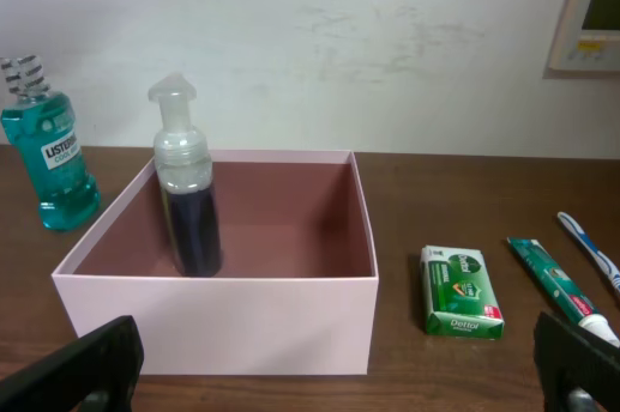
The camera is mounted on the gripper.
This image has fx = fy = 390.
Query: How wide is the green packet where the fingers would close on it?
Result: It's about 2.2 inches across.
Query: How far apart, point to point, are the green packet at <459, 300> and the toothpaste tube at <561, 288>?
Result: About 4.0 inches apart.
